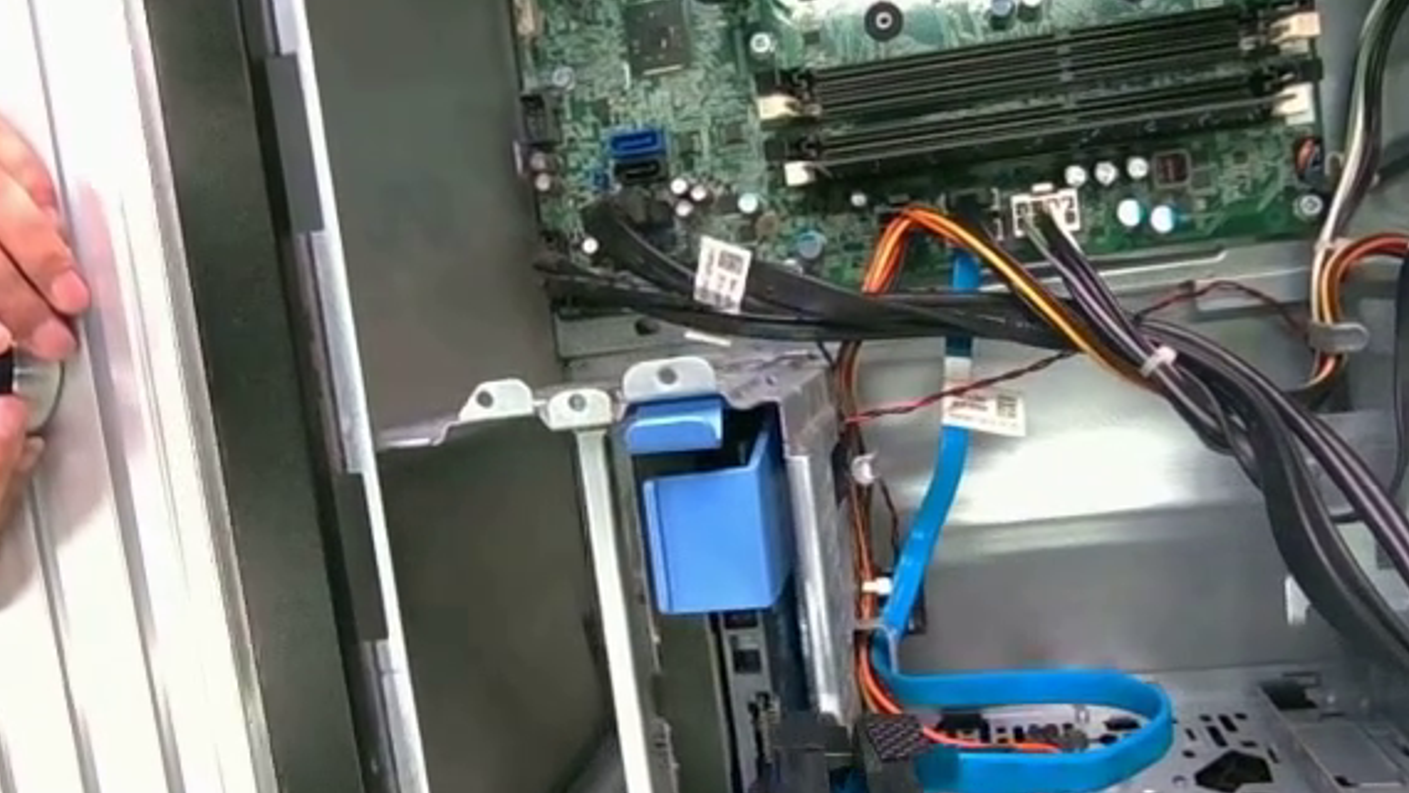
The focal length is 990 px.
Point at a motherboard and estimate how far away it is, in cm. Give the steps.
Position in the image: (820, 1)
Edges: (516, 27), (1316, 27)
Span in the image = 1316 - 516 = 800 px
Real span ≈ 24.1 cm
Distance from the camera = focal length × real span / span in the image = 990 × 24.1 / 800 = 29.8 cm
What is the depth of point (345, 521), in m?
0.181
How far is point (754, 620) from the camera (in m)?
0.188
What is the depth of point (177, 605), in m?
0.387
